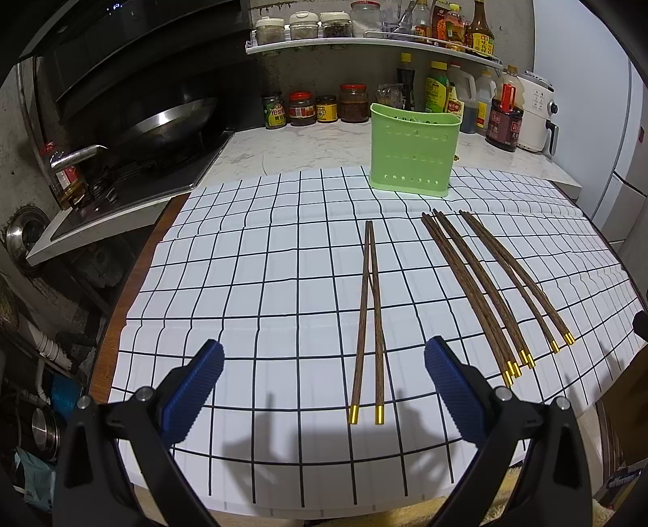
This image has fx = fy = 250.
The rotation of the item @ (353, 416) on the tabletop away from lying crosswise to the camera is 82°.
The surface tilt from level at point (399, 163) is 89°.
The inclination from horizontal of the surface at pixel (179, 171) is 3°.
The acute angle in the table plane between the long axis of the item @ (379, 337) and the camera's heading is 8°.
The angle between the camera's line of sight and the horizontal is 46°.
